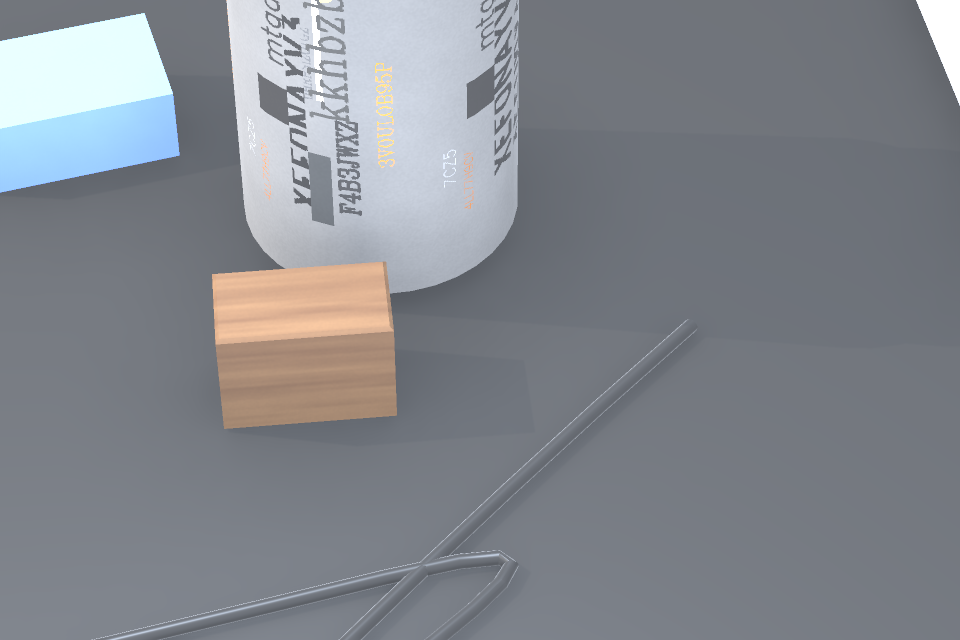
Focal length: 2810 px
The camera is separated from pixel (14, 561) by 642 millimetres.
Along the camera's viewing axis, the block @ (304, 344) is 652 millimetres out.
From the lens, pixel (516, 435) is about 669 millimetres away.
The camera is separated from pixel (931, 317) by 696 millimetres.
